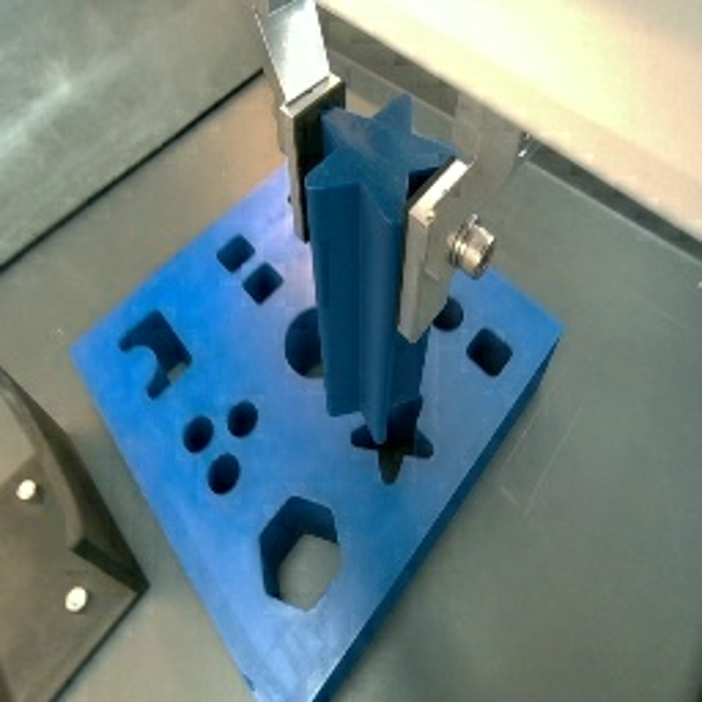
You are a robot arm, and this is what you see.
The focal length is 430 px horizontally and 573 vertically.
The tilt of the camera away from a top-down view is 35 degrees.
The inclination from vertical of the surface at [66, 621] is 89 degrees.
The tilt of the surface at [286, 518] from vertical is 0 degrees.
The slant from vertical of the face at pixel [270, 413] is 89 degrees.
